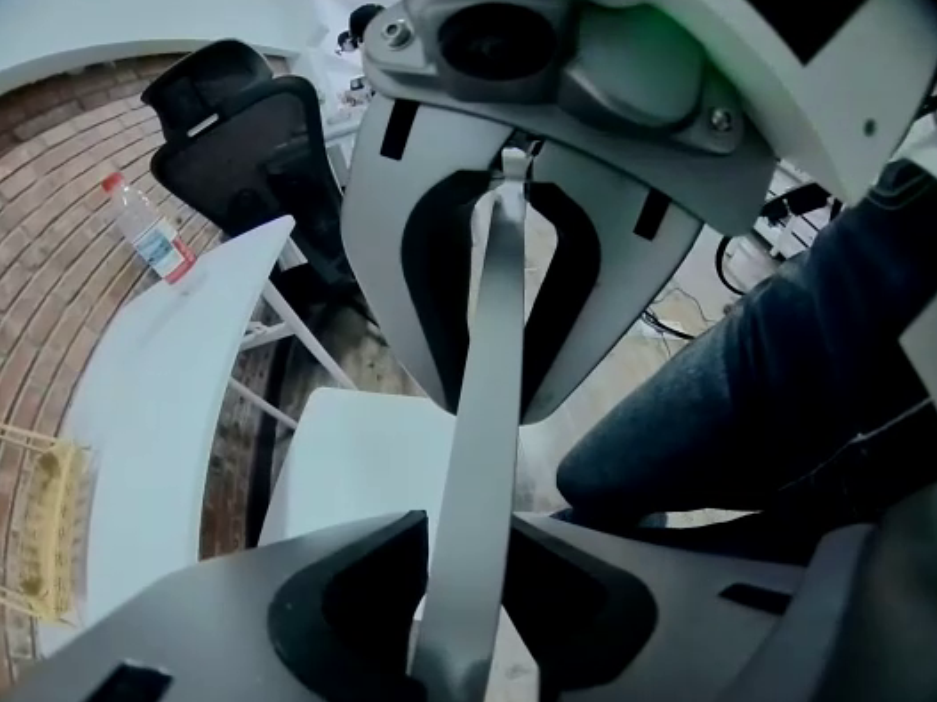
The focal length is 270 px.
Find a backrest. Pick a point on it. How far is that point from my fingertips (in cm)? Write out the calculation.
Where the fingertips would meet: pixel (475, 504), depth: about 11.0 cm
Backrest: pixel (484, 438), depth: about 8.0 cm
Forward = object depth - fingertip depth = 8.0 - 11.0 = -3.0 cm
Right of the fingertips: about 0.0 cm
Down from the fingertips: about -3.6 cm
Distance = sqrt(forward^2 + right^2 + down^2) = sqrt((-3.0)^2 + 0.0^2 + (-3.6)^2) = 4.7 cm
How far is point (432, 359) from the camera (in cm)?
10.5
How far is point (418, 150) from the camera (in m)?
0.060
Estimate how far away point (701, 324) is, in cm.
108.0
